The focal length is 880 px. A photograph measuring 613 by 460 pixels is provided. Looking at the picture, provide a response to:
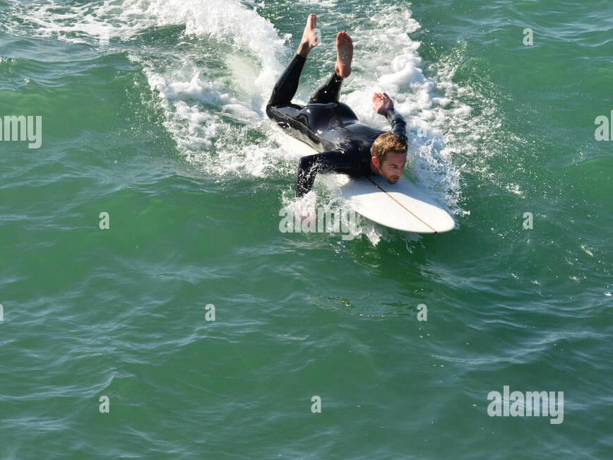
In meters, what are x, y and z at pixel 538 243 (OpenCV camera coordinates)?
(3.15, 0.18, 11.85)

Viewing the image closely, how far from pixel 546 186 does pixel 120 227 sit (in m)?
6.21

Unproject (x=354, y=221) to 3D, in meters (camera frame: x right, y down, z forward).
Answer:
(0.66, -0.12, 12.20)

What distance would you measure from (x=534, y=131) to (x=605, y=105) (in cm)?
155

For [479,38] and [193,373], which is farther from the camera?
[479,38]

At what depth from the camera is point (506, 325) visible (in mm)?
10460

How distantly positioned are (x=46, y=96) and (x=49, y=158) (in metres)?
1.68

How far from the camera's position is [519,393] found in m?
9.45

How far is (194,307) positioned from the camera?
1074 centimetres

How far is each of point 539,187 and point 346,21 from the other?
6138 millimetres

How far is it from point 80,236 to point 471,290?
17.1ft

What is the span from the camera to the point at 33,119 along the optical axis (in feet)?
46.5

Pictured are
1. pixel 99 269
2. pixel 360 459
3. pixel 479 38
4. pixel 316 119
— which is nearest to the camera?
pixel 360 459

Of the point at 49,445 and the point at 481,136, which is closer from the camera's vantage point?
the point at 49,445

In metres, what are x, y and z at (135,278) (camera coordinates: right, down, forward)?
(-2.17, 0.62, 11.19)

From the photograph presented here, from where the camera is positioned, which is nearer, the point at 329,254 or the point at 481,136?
the point at 329,254

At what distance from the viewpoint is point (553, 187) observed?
13.0 metres

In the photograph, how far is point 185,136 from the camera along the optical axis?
1395 cm

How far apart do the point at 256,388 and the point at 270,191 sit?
3.97 meters

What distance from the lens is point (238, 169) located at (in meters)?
13.3

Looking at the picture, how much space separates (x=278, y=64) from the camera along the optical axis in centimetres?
1589

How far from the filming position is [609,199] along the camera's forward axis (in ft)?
41.8

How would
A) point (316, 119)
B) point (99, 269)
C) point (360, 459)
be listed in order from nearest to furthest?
point (360, 459) → point (99, 269) → point (316, 119)
